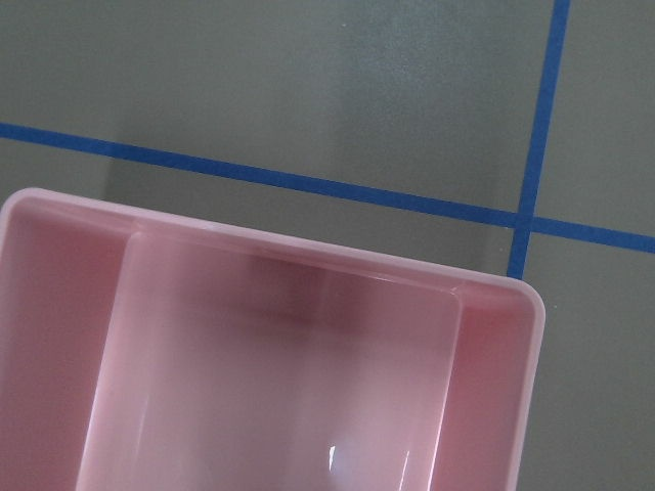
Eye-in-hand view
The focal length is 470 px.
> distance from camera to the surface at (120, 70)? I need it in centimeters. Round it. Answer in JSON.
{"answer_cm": 33}
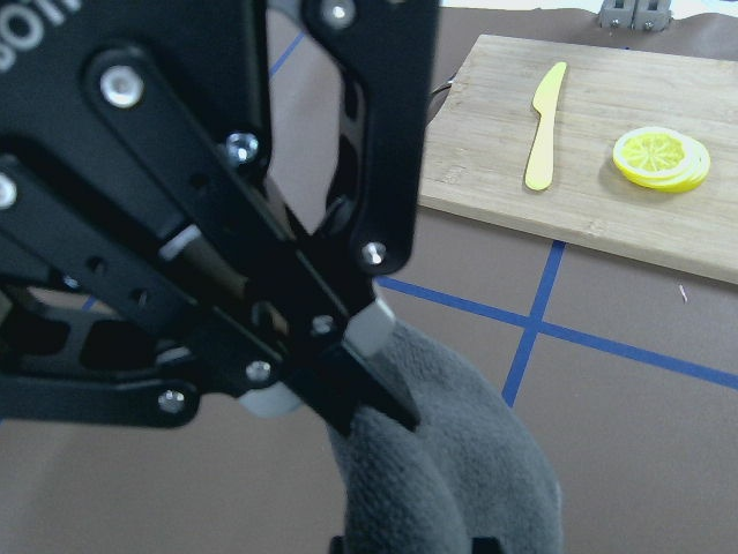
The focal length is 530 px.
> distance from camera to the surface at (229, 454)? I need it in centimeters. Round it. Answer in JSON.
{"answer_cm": 40}
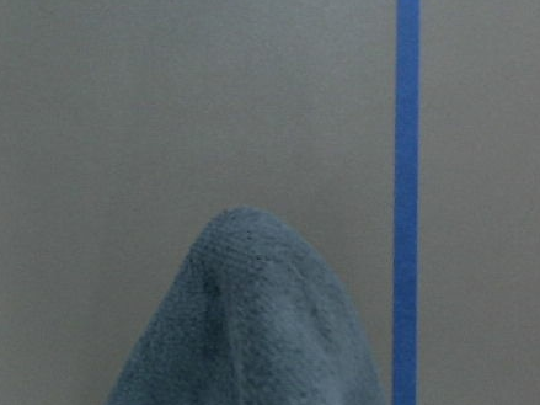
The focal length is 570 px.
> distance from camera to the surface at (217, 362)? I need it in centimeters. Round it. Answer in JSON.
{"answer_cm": 20}
